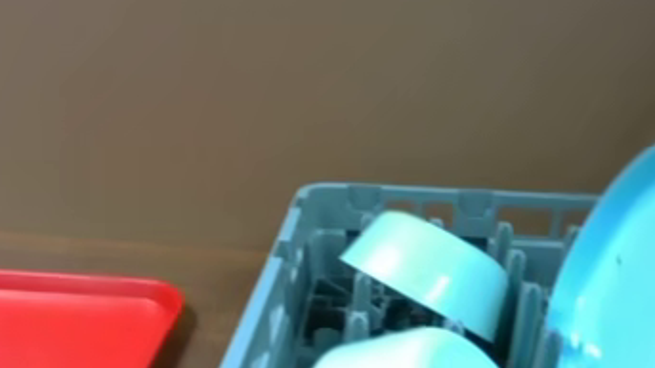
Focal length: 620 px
### Using depth, how far is point <636, 16> from point <84, 65> (m)? Answer in a sentence.
The straight-line distance between point <636, 16> and point <84, 65> is 0.503m.

### I'd like to know the distance between point <266, 214> and point <14, 300>. (Unit: m) Answer in a sentence.
Point <266, 214> and point <14, 300> are 0.251m apart.

### In this picture, how far from the camera is point <636, 16> (m)? Answer in a sentence.
Looking through the camera, point <636, 16> is about 0.543m away.

### depth of point <600, 81>
(Unit: m) Answer in a sentence.
Measured from the camera, point <600, 81> is 0.561m away.

